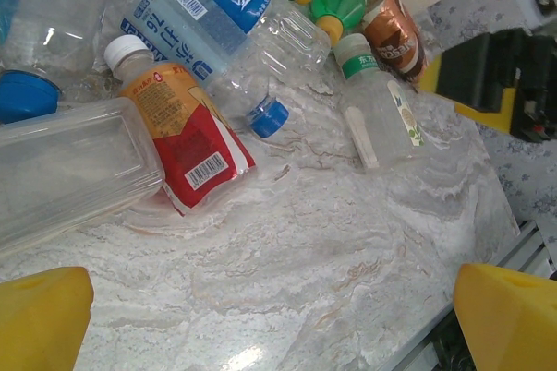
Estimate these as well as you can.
Query: The distance from the gripper fingertips to the red-labelled bottle at (184, 136) is what, in centimeters? Number only.
Result: 14.3
Query: How far are the pincers' tips from the loose blue cap at (268, 116), in centimeters? Number only.
Result: 20.9
